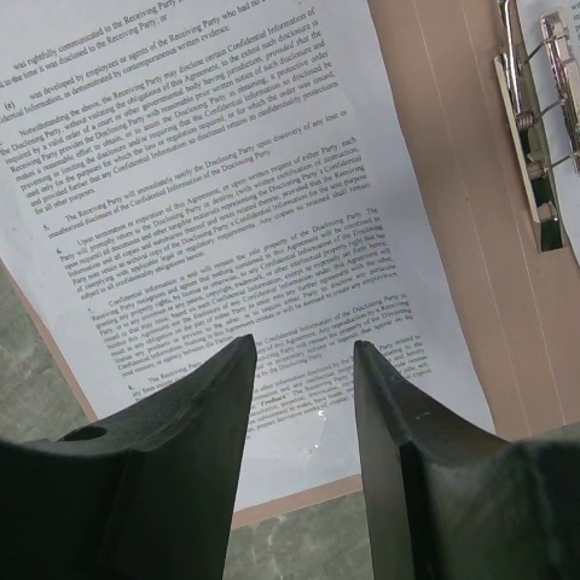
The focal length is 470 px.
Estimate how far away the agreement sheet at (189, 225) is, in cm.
23.8
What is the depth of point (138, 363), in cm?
25.8
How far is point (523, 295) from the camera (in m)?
0.25
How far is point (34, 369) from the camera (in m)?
0.26
